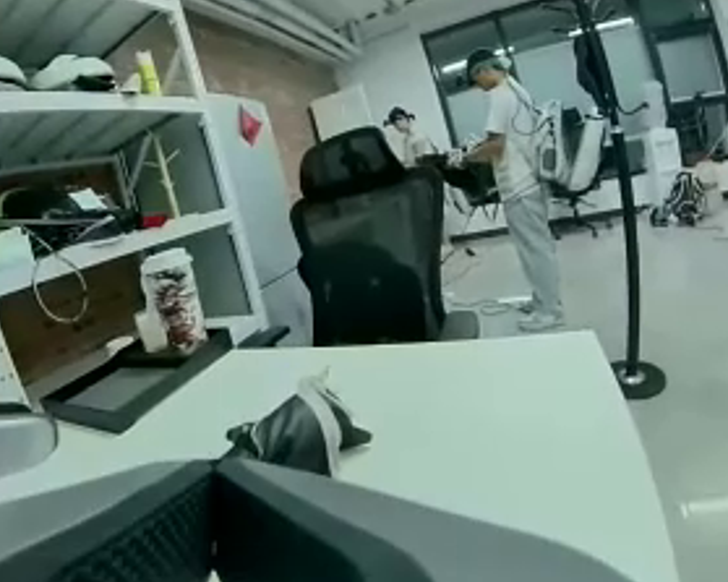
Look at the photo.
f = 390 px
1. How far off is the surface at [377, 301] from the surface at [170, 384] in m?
0.83 meters.
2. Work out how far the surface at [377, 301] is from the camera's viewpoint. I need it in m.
1.31 meters.
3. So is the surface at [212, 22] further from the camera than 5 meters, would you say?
No.
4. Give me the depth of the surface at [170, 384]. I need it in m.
0.56 meters.
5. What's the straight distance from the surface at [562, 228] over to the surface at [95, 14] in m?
4.62 meters.
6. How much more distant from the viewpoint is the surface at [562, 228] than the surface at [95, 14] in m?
3.43 meters.
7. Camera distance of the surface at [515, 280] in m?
3.41 meters.
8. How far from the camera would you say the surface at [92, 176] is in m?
1.43 meters.
